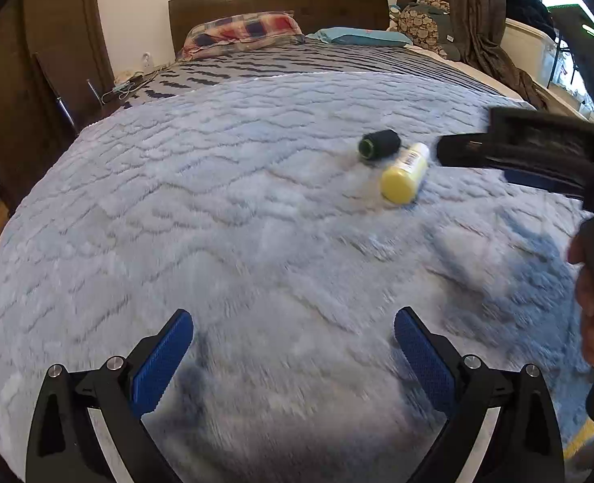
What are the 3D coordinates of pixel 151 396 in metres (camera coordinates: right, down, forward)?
(-0.050, 0.053, 0.062)

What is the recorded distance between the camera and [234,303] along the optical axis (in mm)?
137

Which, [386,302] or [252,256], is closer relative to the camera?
[386,302]

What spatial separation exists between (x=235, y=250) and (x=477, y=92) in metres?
0.784

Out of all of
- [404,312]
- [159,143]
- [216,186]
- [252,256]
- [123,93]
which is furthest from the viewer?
[123,93]

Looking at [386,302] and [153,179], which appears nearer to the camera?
[386,302]

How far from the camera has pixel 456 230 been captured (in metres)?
0.168

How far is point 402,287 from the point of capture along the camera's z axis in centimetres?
14.1

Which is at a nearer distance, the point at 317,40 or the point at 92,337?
the point at 92,337

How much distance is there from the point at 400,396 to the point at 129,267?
0.194 metres

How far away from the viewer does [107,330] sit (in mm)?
121

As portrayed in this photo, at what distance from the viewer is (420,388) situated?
0.331 feet

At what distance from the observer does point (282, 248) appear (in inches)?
6.39

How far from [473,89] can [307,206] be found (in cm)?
84.3

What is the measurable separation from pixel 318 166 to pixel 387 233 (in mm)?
94

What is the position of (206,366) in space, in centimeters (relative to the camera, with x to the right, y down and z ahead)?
(-4.7, 6.5, 11.2)

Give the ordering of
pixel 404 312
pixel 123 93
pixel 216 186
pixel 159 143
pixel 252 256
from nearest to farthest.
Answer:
1. pixel 404 312
2. pixel 252 256
3. pixel 216 186
4. pixel 159 143
5. pixel 123 93

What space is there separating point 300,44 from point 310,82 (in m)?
0.852

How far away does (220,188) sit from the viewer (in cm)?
20.5

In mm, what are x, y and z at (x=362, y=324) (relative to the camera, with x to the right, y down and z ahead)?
(36, 45, 127)

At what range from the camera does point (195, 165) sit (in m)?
0.233

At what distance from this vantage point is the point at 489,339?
110mm
